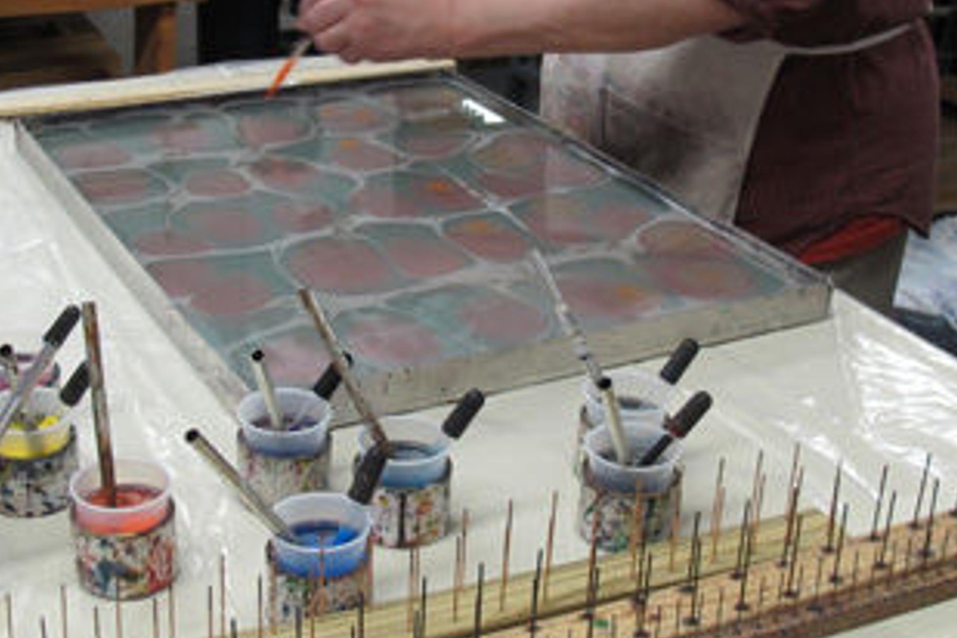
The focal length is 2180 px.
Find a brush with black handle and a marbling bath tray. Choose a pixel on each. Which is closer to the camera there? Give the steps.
Brush with black handle: pixel (9, 411), depth ≈ 157.3 cm
Marbling bath tray: pixel (400, 235), depth ≈ 210.2 cm
Depths: 157.3 < 210.2
Closer to the camera: brush with black handle
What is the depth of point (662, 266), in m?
2.05
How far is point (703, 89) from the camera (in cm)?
221.5
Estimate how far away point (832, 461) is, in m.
1.80
